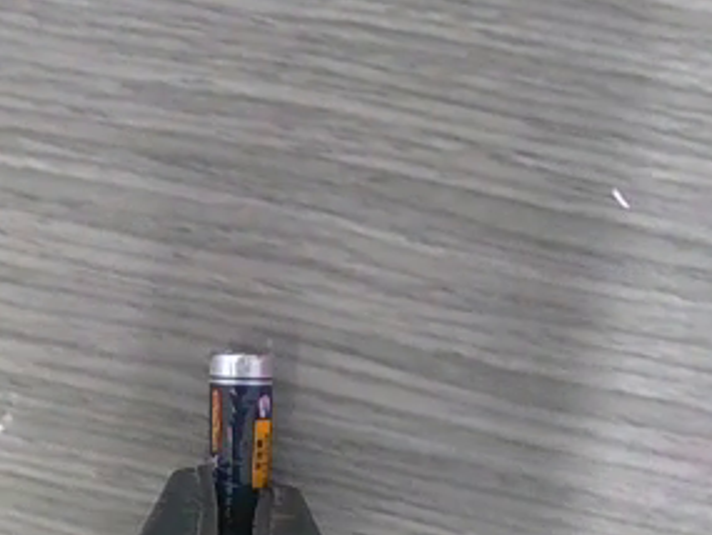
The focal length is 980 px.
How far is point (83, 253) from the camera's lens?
0.151m

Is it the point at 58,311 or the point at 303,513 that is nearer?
the point at 303,513

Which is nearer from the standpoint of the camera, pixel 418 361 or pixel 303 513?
pixel 303 513

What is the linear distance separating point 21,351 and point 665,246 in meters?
0.100

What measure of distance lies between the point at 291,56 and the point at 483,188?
35mm

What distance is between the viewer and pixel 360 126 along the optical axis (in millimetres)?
153

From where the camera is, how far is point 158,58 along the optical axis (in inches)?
6.04

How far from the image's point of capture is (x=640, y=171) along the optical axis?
153mm

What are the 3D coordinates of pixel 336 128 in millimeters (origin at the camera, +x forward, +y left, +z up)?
(153, 3, 21)

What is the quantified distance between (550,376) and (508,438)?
0.011 metres

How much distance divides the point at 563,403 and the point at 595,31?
2.19 inches

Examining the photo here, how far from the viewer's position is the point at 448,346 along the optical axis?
150 mm

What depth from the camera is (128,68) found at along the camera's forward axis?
0.502 ft

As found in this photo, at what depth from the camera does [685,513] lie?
149 mm

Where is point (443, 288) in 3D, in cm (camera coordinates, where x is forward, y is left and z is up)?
(15.1, -1.3, -0.3)

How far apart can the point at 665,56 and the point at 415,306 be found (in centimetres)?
5.2

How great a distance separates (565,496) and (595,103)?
0.059 metres

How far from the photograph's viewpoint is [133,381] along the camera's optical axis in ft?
0.489

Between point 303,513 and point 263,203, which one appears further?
point 263,203

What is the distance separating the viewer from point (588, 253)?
152mm

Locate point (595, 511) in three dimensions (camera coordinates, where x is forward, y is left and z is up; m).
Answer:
(0.149, -0.036, -0.037)
